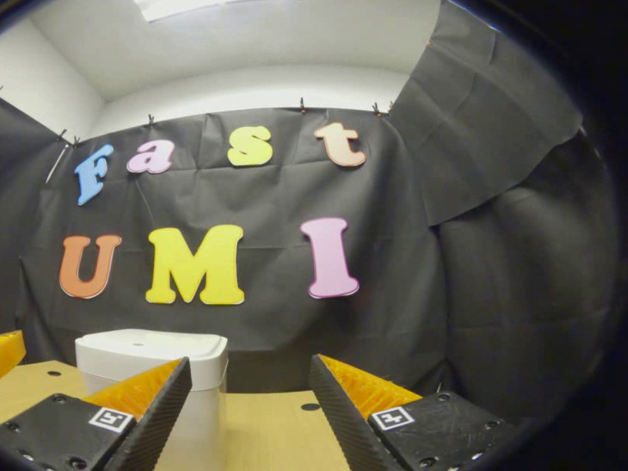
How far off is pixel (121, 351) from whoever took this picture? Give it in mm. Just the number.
184

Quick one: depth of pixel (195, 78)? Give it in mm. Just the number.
1829

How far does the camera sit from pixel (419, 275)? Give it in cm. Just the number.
81.7

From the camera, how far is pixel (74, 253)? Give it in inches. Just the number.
25.8

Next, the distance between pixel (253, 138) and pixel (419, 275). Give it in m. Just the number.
0.928

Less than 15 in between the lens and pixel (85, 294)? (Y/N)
N

